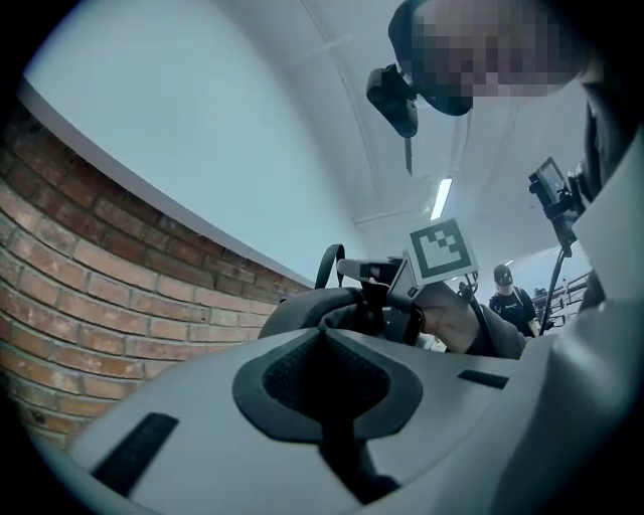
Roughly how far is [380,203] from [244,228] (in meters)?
2.420

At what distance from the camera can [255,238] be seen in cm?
48.9

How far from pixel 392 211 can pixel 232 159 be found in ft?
8.675

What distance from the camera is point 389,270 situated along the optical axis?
7.46 inches

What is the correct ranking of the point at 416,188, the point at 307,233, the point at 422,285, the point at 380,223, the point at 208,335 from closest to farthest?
the point at 422,285 < the point at 208,335 < the point at 307,233 < the point at 416,188 < the point at 380,223

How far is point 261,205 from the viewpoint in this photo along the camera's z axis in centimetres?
53.7

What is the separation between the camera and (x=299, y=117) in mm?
1004

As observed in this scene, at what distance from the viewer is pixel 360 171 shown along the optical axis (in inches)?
74.94

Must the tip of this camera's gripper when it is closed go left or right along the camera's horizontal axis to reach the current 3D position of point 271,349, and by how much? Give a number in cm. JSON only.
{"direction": "left", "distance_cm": 3.8}

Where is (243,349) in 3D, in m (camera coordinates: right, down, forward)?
(-0.046, 0.053, 0.071)

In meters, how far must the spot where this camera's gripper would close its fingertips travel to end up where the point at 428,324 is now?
0.142

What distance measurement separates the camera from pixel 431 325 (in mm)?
162

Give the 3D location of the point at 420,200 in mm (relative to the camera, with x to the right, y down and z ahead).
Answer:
(1629, -923, 2266)

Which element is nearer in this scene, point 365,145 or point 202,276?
point 202,276

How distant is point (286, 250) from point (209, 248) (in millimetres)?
305

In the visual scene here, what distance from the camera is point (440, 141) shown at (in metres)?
1.200

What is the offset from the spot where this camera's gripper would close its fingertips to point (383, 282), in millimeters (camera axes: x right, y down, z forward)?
(72, -16, 86)

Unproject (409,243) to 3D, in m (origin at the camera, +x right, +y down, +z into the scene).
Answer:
(0.092, -0.012, 0.153)

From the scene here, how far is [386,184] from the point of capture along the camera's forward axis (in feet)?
6.788

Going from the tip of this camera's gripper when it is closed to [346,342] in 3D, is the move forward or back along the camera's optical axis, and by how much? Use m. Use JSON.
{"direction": "back", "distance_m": 0.025}

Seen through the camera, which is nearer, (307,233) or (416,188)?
(307,233)

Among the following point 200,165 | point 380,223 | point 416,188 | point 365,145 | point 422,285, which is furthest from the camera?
point 380,223

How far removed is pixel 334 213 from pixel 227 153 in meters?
1.180

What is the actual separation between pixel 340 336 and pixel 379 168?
226.6cm

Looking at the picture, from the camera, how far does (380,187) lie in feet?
6.955

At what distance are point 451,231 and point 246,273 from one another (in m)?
0.656

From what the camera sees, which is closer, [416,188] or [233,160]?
[233,160]
